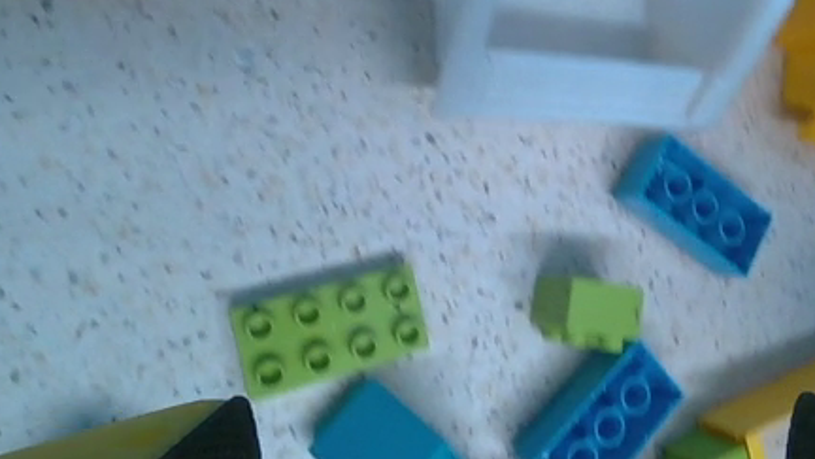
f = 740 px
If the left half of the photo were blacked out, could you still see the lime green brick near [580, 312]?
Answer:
yes
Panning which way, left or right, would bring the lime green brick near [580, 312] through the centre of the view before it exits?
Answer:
right
